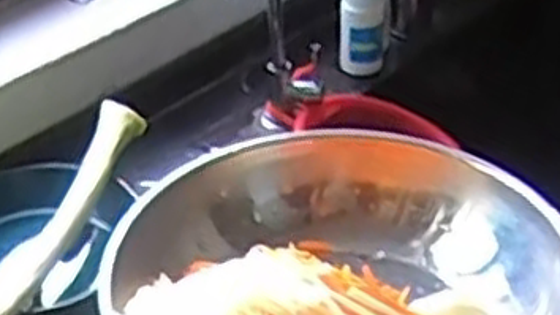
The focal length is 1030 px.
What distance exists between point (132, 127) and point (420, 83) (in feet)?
1.673

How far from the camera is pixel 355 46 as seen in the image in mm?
1001

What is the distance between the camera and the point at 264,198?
72.0 cm

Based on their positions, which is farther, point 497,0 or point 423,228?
point 497,0

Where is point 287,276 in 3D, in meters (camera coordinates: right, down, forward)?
(0.004, 0.072, 0.626)

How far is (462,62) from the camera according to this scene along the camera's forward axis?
49.78 inches

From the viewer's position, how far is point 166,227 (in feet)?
2.416

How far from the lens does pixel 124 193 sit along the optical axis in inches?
31.77

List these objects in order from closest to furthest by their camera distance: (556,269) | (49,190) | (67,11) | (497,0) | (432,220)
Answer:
(556,269) < (432,220) < (49,190) < (67,11) < (497,0)

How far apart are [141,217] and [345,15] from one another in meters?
0.353

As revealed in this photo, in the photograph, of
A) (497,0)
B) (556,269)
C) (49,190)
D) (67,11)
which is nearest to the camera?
(556,269)

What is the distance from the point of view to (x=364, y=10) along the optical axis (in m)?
0.985

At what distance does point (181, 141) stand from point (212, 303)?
324 millimetres

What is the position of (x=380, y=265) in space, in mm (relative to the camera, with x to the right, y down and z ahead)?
(76, 82, 785)

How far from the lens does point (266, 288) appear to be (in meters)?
0.617

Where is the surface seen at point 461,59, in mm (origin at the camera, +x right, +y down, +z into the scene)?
(222, -120, 1262)

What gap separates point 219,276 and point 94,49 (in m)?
0.329

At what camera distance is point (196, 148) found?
0.923 m

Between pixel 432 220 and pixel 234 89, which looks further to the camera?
pixel 234 89

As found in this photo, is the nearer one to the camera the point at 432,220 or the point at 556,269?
the point at 556,269

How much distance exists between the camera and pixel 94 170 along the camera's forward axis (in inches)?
31.21

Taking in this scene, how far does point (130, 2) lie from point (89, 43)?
2.94 inches

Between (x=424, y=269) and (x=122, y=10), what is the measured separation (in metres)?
0.382
